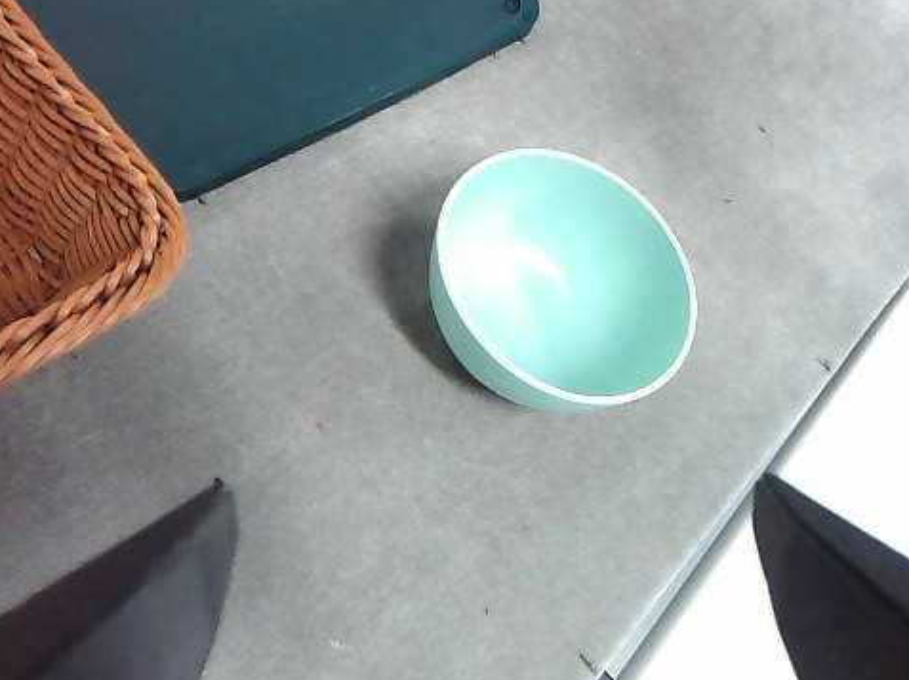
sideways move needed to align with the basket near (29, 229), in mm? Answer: left 174
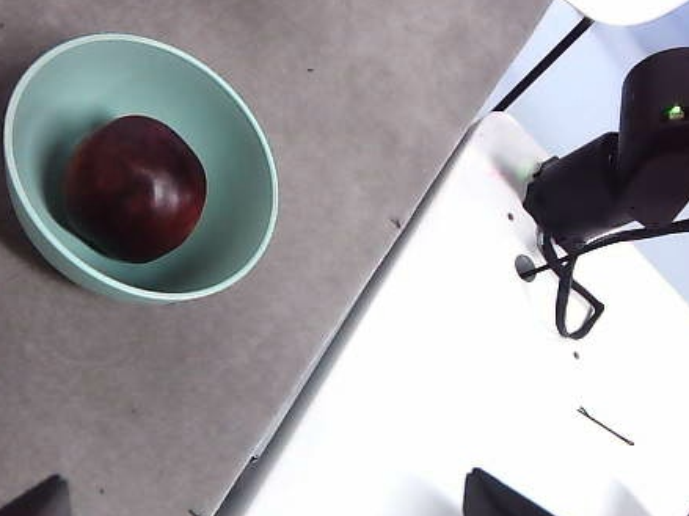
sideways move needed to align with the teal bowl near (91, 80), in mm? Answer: left 81
